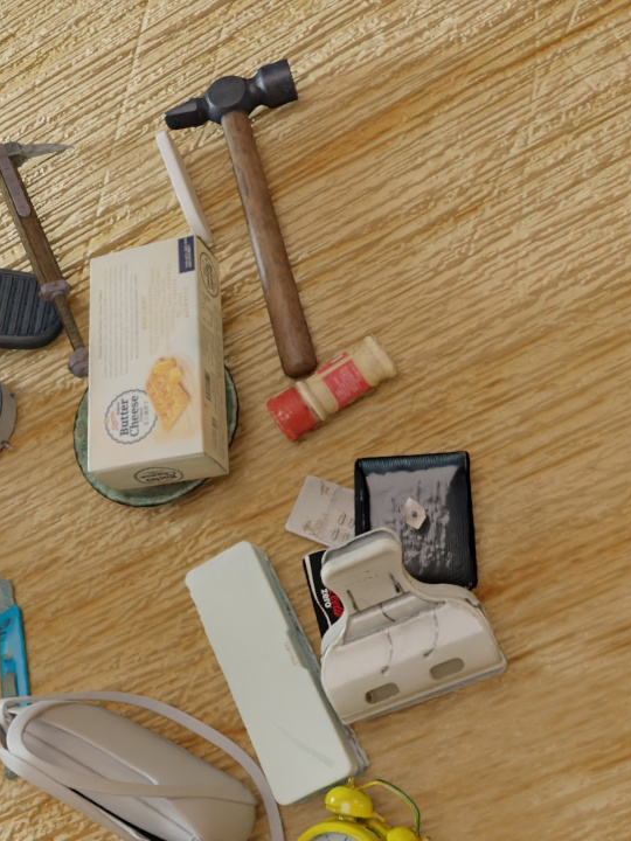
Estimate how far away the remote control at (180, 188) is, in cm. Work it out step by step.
Edges: (161, 131), (205, 244)
Real size across the view ~ 11.6 cm
Apparent size = sqrt((205 - 161)**2 + (244 - 131)**2) = 121 px
Focal length ~ 1070 px
Depth = focal length * real size / apparent size = 1070 * 11.6 / 121 = 102.6 cm
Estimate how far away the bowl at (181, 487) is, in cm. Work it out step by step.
Edges: (73, 425), (239, 425)
Real size across the view ~ 14.7 cm
Apparent size = 239 - 73 = 166 px
Depth = focal length * real size / apparent size = 1070 * 14.7 / 166 = 94.8 cm
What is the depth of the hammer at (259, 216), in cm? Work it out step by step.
Edges: (187, 99), (316, 368)
Real size across the view ~ 27.3 cm
Apparent size = sqrt((316 - 187)**2 + (368 - 99)**2) = 298 px
Depth = focal length * real size / apparent size = 1070 * 27.3 / 298 = 98.0 cm
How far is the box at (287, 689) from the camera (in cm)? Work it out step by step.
Edges: (212, 557), (327, 789)
Real size across the view ~ 20.1 cm
Apparent size = sqrt((327 - 212)**2 + (789 - 557)**2) = 259 px
Depth = focal length * real size / apparent size = 1070 * 20.1 / 259 = 83.0 cm
